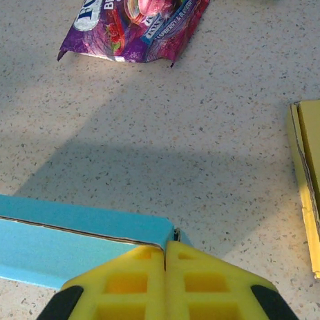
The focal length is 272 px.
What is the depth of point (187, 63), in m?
0.298
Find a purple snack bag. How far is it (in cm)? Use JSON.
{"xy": [137, 20], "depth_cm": 29.4}
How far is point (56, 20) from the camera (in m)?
0.360
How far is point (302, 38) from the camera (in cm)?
28.8
